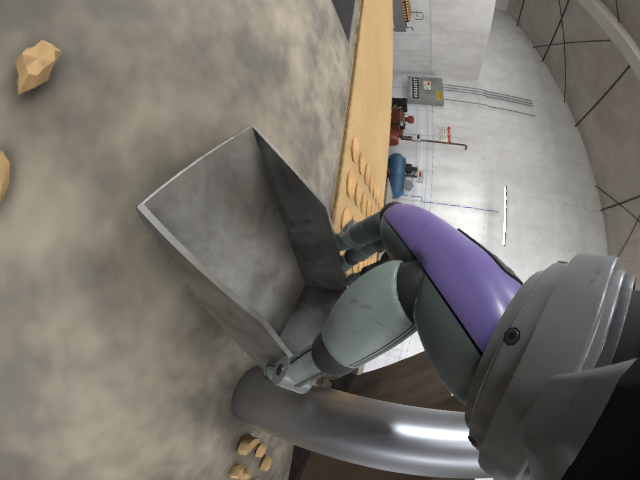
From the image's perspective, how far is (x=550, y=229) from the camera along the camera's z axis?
14.319ft

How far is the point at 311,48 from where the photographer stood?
0.809 feet

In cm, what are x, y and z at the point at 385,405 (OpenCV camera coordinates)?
(5.6, 14.2, 17.8)

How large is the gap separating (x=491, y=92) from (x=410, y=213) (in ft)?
26.347

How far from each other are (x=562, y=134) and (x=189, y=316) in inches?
339.10

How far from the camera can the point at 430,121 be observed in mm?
5659

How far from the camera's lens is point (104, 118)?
0.075 m

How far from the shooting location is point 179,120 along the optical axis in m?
0.117

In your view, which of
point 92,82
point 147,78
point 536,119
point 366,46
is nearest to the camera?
point 92,82

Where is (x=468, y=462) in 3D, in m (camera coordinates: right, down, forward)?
(0.117, 0.175, 0.116)

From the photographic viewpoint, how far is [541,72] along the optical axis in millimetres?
4424

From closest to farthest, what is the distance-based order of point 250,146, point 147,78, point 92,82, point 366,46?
point 92,82
point 147,78
point 250,146
point 366,46

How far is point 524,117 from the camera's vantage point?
4.716 metres

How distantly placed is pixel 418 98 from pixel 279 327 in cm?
716.3

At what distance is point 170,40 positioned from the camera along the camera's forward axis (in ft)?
0.301

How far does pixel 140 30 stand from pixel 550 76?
32.759 feet

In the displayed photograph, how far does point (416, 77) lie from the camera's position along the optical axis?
566.6 centimetres

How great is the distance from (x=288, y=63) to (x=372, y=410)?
0.330 m

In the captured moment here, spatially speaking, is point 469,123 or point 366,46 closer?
point 366,46

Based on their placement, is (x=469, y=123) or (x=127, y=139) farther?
(x=469, y=123)

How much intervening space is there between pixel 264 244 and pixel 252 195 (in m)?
0.035

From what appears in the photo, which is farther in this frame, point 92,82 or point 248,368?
point 248,368

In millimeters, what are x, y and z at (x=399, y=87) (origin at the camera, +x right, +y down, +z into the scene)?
(2274, -4363, 6016)
